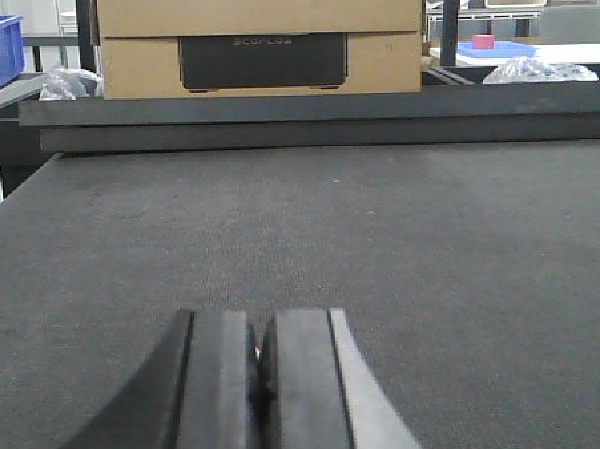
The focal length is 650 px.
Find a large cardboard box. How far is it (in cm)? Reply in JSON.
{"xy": [265, 16], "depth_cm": 99.9}
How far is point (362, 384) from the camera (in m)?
0.090
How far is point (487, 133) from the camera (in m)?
0.914
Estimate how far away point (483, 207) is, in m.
0.684
